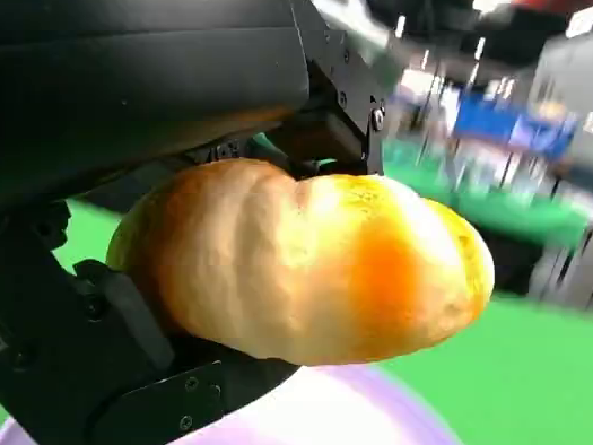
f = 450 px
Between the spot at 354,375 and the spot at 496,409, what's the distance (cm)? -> About 10.2 cm
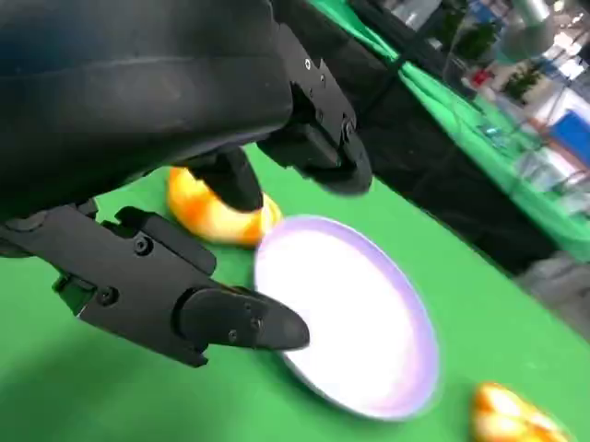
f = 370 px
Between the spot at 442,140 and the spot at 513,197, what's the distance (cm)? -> About 21.2 cm
